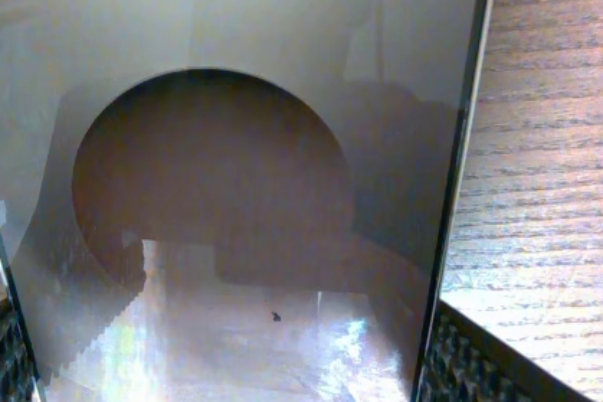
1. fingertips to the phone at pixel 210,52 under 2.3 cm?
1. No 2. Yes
1
